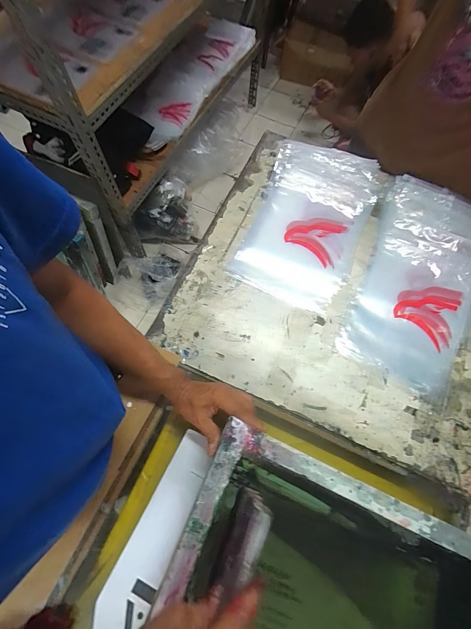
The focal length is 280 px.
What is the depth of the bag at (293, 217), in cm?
62.9
